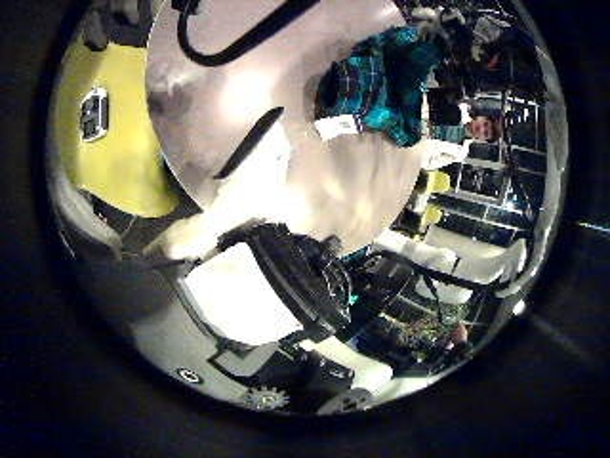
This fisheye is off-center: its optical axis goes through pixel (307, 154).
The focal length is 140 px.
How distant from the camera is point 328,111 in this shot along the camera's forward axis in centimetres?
16.0

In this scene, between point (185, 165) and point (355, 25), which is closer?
point (185, 165)

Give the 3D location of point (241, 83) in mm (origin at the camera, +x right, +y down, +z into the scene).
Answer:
(-67, -73, 130)

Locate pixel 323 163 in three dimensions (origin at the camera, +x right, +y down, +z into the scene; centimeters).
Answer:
(2.3, 1.3, 20.5)

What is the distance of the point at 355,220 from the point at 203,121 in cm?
30.9

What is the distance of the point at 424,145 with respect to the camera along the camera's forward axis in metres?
0.547

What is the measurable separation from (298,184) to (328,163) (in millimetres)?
57

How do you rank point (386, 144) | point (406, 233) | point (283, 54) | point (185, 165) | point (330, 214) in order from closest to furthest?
point (185, 165) < point (283, 54) < point (330, 214) < point (386, 144) < point (406, 233)

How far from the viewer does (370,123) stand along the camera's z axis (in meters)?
0.205

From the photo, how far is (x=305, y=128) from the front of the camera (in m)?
0.181

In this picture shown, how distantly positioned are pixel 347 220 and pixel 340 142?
15.7 centimetres

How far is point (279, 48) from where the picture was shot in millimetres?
145

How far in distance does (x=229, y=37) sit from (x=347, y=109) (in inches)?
6.06

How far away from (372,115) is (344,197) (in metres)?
0.144

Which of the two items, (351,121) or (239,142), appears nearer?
(239,142)

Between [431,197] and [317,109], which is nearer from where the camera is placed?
[317,109]

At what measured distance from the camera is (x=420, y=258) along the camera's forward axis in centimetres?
31.9

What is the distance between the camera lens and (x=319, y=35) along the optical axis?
0.561 feet

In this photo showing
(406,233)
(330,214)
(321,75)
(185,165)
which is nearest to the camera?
(185,165)

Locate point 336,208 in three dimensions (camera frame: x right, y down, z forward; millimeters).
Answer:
(50, 94, 236)

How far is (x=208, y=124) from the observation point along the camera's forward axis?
119mm

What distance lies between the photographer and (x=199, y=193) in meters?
0.120

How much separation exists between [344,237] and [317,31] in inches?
14.44
